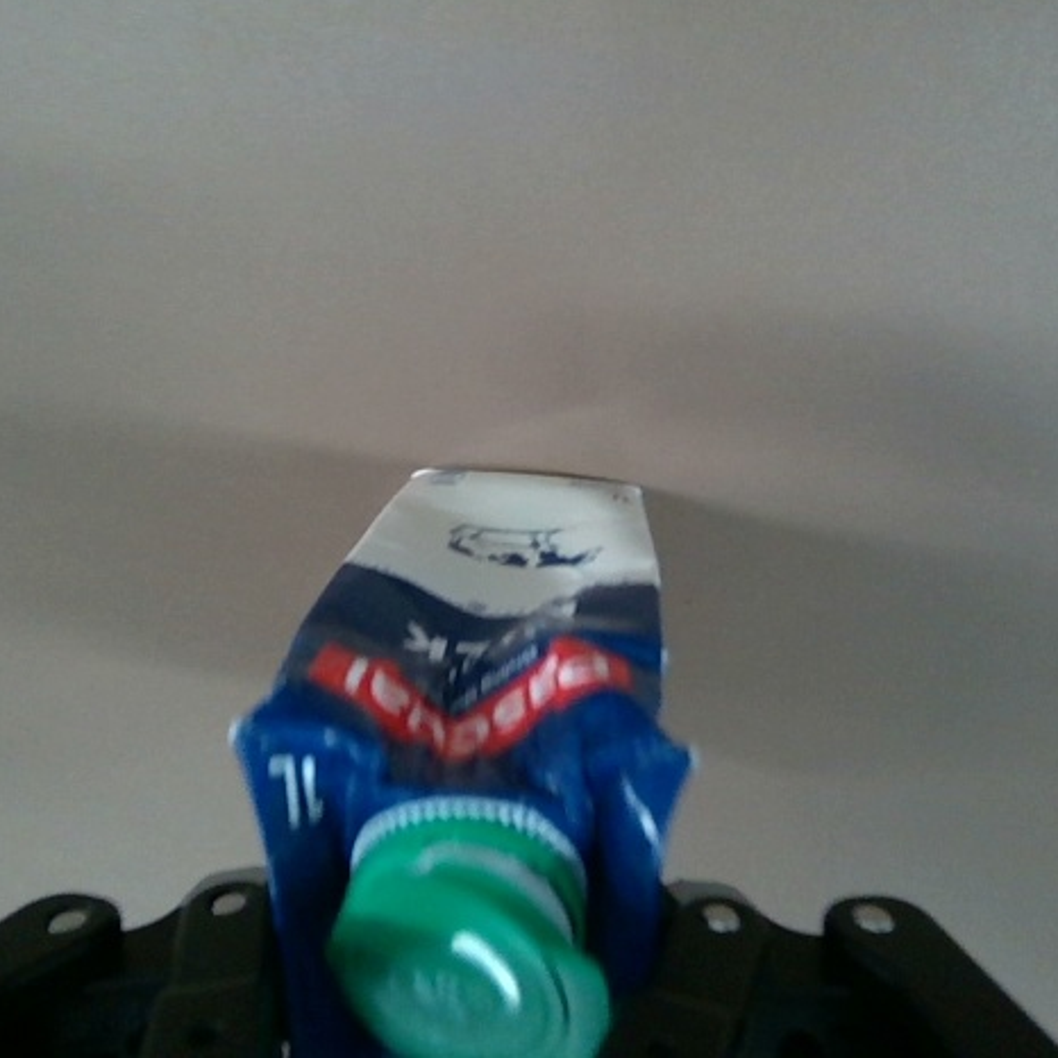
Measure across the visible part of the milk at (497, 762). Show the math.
True span ≈ 6.9 cm
Opposite edges: (241, 762), (691, 762)
Span in pixels = 691 − 241 = 450 px
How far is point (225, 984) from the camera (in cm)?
9.6
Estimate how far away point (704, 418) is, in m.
0.27
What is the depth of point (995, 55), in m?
0.23
